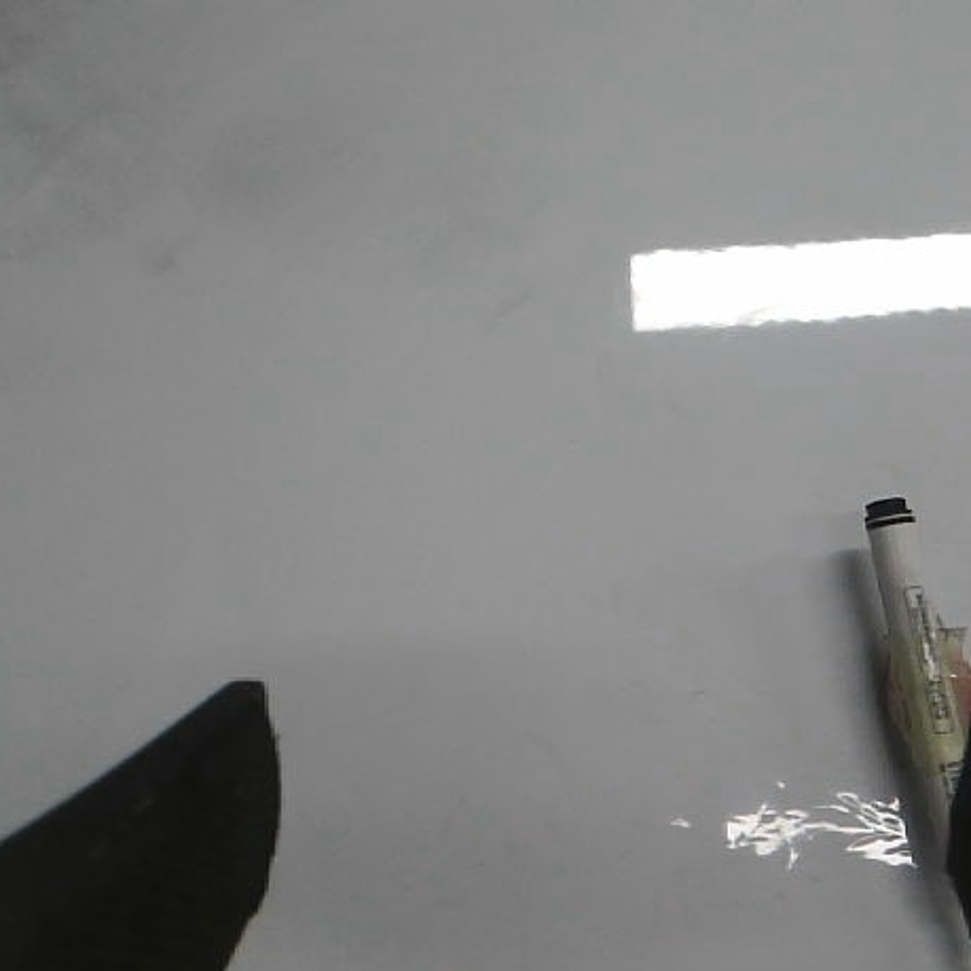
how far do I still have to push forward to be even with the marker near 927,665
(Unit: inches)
It's 7.2in.

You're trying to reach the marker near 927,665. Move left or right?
Easy: right.

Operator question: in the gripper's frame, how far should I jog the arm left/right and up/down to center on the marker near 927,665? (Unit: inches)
Go 3.8in right and 3.9in down.

